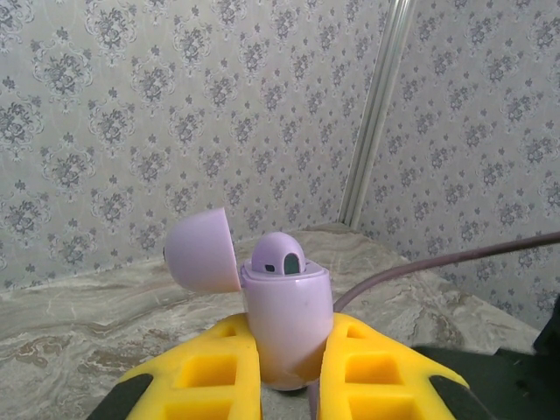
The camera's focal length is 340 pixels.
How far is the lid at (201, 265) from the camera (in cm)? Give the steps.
Physical size ≈ 1.8 cm
Edge pixels: (191, 216), (207, 292)
Size in the image = sqrt((207 - 191)^2 + (292 - 216)^2) = 78 px
Depth = focal length * physical size / size in the image = 340 * 1.8 / 78 = 7.8 cm
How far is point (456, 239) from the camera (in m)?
0.76
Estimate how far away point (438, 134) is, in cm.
76.2
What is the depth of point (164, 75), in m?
0.52
